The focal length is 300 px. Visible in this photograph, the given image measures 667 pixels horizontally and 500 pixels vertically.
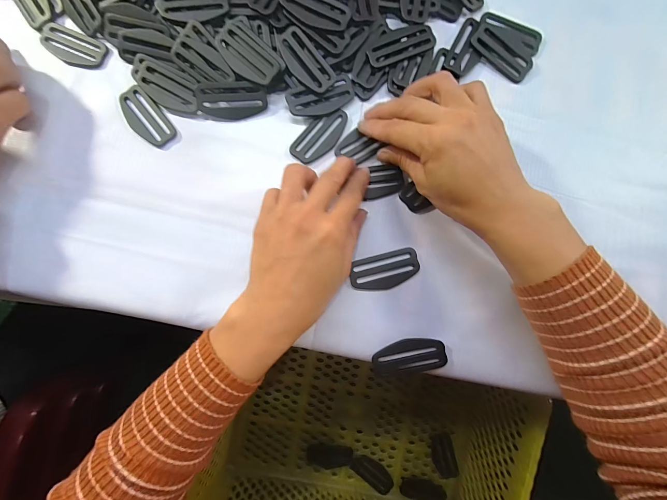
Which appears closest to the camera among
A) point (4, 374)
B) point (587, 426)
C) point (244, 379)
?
point (244, 379)

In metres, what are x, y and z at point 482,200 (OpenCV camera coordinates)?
(0.097, -0.032, 0.195)

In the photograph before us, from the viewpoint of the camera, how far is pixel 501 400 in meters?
0.355

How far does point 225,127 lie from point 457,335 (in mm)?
269

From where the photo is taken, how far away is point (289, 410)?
0.394m

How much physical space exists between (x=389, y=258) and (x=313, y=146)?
0.118 m

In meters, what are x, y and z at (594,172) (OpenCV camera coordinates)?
(0.231, -0.069, 0.264)

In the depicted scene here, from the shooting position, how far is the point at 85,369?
448mm

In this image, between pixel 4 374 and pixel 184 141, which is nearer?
pixel 184 141

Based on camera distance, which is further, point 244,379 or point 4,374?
point 4,374

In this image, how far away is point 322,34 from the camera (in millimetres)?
253

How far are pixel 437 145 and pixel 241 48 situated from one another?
18.9cm

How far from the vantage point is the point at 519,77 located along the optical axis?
0.884ft

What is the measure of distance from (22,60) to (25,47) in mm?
14

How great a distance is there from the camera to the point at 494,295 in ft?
0.815

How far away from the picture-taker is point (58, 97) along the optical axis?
27.0 cm

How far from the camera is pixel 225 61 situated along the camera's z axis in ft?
0.841

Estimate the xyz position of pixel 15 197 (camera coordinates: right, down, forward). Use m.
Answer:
(-0.275, -0.045, 0.258)

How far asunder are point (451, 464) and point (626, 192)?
37.4 centimetres

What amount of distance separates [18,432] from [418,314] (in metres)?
0.507

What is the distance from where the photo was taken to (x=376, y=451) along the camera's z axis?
0.401 meters

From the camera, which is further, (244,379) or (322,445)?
(322,445)

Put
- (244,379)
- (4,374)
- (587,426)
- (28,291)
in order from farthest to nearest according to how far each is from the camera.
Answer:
1. (4,374)
2. (28,291)
3. (587,426)
4. (244,379)
